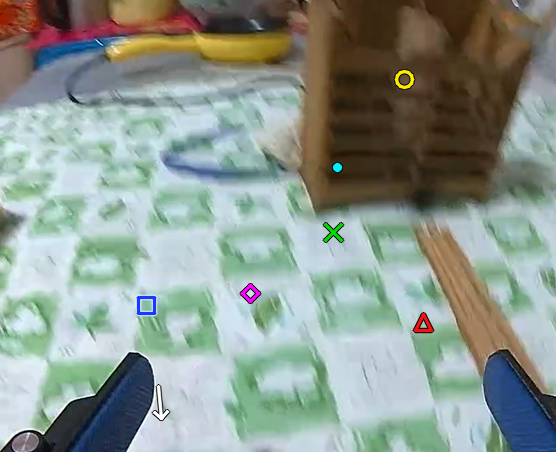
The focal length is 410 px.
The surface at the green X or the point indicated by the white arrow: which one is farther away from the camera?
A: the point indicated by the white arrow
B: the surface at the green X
B
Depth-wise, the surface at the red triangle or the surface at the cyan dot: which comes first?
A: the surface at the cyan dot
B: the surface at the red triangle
B
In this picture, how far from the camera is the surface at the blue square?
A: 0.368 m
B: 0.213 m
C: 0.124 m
B
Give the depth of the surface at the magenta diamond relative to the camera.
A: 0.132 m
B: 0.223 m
B
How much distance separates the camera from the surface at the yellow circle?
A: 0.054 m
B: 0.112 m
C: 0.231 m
C
